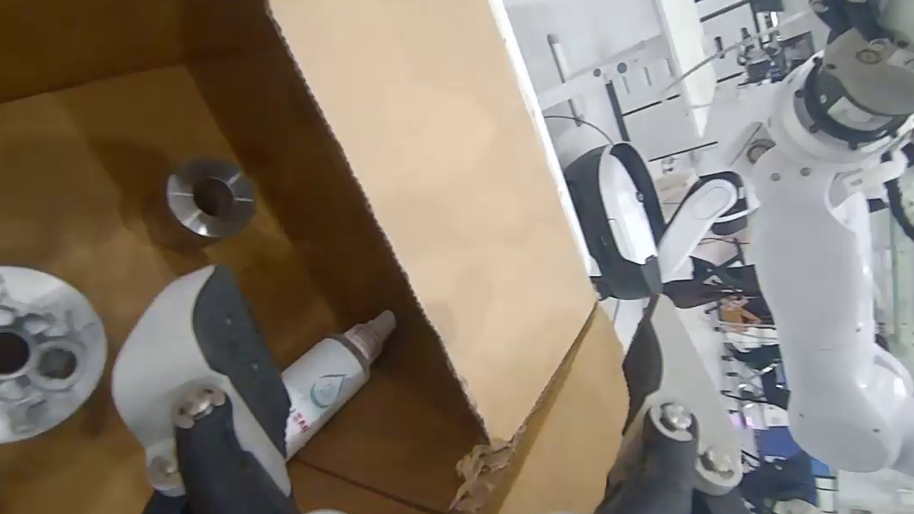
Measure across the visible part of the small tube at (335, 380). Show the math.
Actual size: about 3.8 cm
Opposite edges: (306, 352), (352, 397)
Size in pixels = sqrt((352 - 306)^2 + (397 - 352)^2) = 64 px
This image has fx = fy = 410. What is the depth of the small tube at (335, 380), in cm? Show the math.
Distance = focal length * actual size / size in pixels = 410 * 3.8 / 64 = 24.3 cm
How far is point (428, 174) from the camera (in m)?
0.155
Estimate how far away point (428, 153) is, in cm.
15.6
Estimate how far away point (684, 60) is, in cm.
126.0
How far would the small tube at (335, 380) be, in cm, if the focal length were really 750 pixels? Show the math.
Distance = focal length * actual size / size in pixels = 750 * 3.8 / 64 = 44.5 cm
